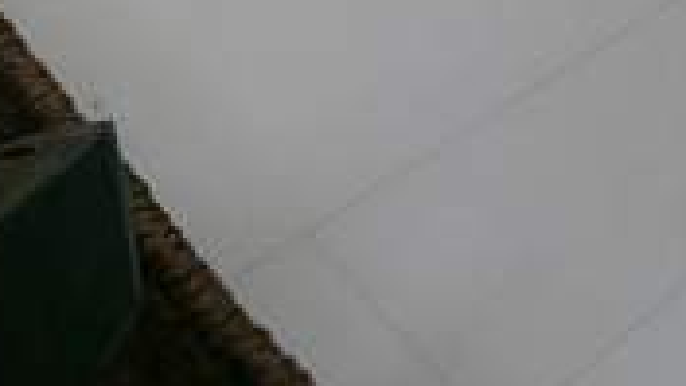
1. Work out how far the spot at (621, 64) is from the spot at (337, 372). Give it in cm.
About 16.5 centimeters, straight-line.
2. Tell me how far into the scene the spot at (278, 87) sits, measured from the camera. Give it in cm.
The spot at (278, 87) sits about 31.1 centimeters away.
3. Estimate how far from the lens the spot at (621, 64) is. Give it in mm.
The spot at (621, 64) sits about 313 millimeters away.
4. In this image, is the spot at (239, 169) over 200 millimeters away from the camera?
Yes
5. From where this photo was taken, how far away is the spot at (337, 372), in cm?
Looks like 23.7 centimeters.
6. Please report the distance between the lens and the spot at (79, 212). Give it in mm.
About 85 millimeters from the camera.
